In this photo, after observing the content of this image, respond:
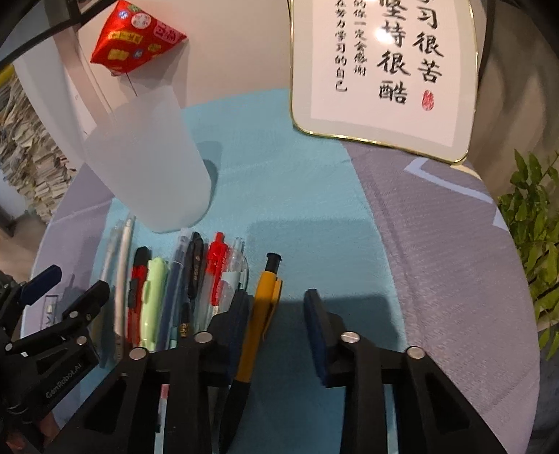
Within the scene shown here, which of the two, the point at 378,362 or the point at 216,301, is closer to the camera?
the point at 378,362

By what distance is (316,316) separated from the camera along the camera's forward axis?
3.57 inches

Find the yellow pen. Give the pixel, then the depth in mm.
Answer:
(261,316), 119 mm

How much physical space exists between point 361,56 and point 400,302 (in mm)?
209

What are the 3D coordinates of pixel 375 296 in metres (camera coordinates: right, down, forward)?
(0.059, 0.042, 0.123)

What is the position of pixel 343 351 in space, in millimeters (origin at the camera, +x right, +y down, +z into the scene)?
(24, 45, 70)

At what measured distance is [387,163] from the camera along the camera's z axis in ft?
0.598

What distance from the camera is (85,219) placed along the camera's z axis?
19.5 centimetres

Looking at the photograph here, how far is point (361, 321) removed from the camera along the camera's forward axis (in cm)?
11.6

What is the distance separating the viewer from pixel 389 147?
0.194 metres

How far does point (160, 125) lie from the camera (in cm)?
10.6

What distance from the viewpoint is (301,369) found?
0.105 meters

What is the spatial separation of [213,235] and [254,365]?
96 millimetres

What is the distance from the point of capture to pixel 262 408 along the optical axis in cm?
9.3

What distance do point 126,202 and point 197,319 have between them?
0.328ft

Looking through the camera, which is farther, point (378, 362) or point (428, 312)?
point (428, 312)

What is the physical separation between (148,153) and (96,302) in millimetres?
111
